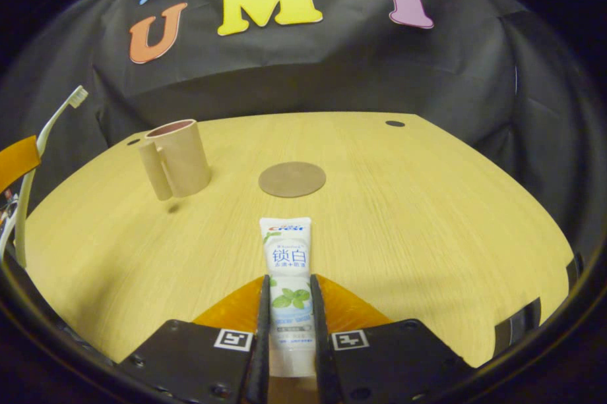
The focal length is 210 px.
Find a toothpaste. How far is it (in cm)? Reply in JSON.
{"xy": [289, 282], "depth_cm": 12.2}
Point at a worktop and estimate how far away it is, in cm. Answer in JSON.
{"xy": [431, 216], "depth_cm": 19.1}
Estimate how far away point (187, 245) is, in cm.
18.0
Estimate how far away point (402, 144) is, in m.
0.368
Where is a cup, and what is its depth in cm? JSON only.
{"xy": [177, 158], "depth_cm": 22.7}
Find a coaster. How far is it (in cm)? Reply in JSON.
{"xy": [292, 180], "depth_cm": 27.4}
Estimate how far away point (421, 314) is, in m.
0.102
